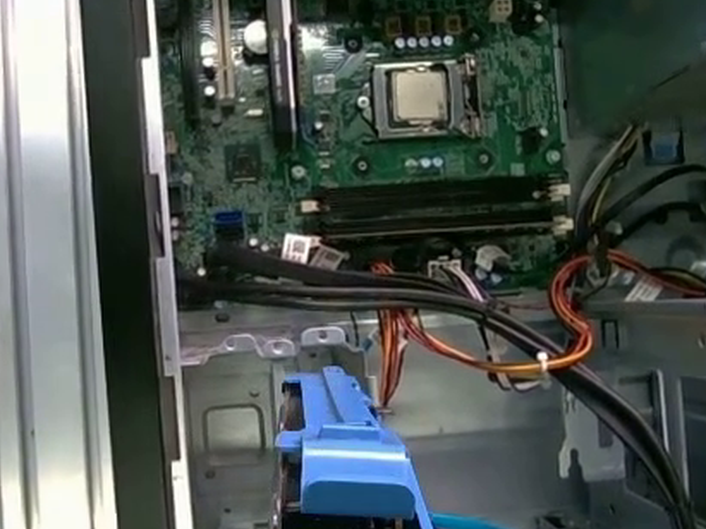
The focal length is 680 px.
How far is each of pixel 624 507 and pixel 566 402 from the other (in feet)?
0.225

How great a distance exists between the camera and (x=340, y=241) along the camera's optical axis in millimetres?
396

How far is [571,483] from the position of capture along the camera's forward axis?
0.434m

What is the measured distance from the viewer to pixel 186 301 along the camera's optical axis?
1.254 ft

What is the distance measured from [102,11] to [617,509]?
36.5cm

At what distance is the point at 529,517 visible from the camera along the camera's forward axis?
428mm

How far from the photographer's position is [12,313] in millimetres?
400

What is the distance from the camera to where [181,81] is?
0.402 metres

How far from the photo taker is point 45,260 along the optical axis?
0.405 meters

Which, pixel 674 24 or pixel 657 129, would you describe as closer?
pixel 674 24

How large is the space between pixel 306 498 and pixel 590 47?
37.4 centimetres

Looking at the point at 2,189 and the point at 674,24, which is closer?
the point at 674,24

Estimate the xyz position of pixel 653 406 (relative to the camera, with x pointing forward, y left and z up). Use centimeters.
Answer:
(34.6, -14.9, -7.1)

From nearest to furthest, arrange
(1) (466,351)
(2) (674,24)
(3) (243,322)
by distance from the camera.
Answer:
(2) (674,24) < (3) (243,322) < (1) (466,351)

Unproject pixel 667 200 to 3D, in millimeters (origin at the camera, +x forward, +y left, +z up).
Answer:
(449, -198, 40)

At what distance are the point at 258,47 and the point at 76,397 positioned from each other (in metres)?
0.239

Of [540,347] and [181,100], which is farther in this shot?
[181,100]

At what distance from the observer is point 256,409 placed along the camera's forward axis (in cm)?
41.1

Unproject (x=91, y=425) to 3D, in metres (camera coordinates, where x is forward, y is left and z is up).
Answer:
(0.401, 0.160, -0.099)

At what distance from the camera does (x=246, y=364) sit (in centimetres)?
41.1

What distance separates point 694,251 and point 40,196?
1.352 feet

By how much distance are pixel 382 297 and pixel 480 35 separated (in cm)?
19.0

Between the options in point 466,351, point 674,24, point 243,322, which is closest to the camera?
point 674,24
